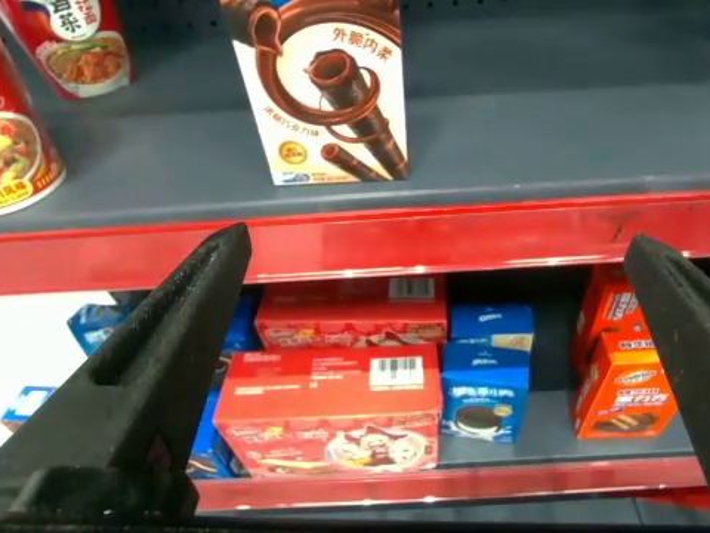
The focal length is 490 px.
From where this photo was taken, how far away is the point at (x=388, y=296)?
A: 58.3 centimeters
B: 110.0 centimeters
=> A
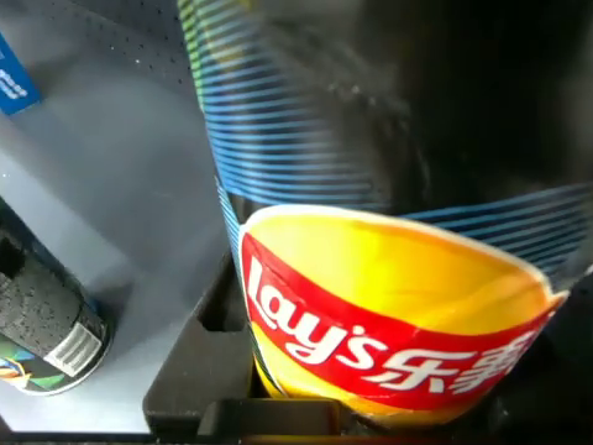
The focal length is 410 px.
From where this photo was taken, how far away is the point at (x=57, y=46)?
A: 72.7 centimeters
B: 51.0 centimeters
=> B
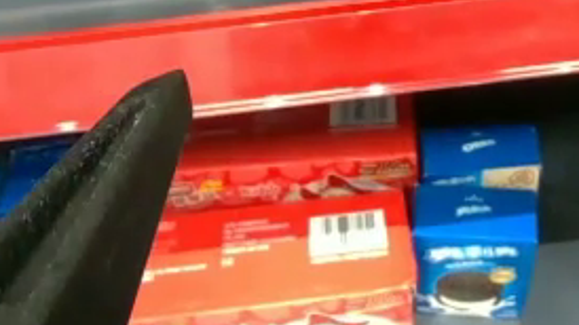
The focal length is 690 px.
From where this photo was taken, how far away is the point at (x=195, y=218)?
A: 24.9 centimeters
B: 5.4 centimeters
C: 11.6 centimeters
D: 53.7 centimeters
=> D
